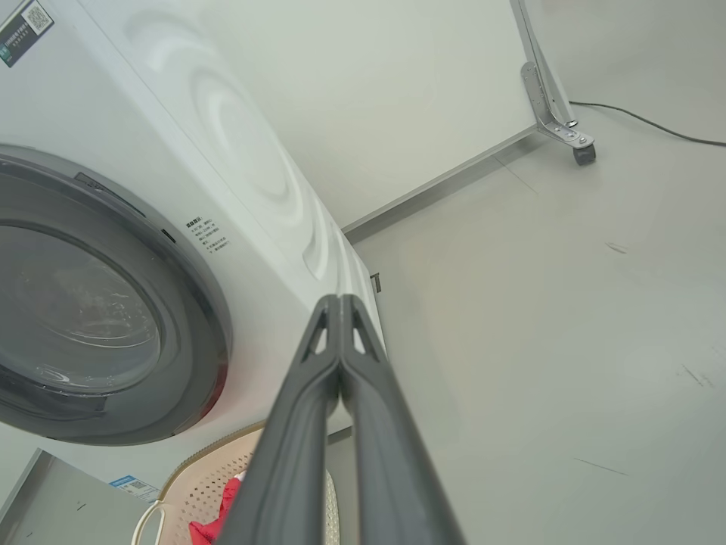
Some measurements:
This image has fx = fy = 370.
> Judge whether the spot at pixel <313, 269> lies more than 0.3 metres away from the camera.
yes
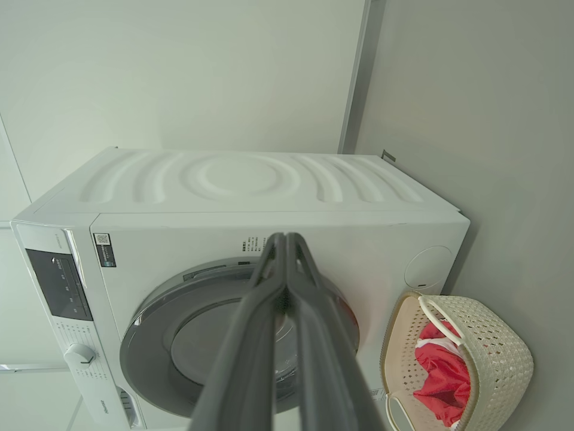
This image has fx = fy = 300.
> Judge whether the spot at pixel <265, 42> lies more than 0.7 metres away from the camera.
yes
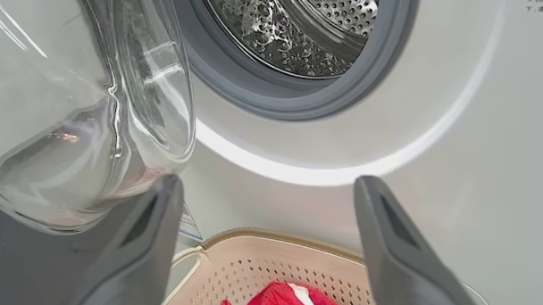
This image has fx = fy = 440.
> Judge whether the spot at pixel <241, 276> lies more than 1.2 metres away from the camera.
no
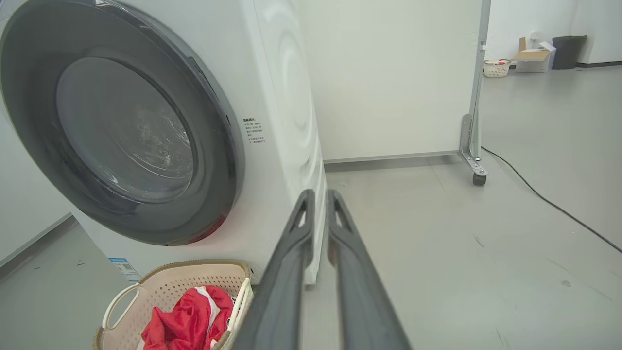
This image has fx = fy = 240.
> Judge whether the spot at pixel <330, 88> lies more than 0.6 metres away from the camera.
yes
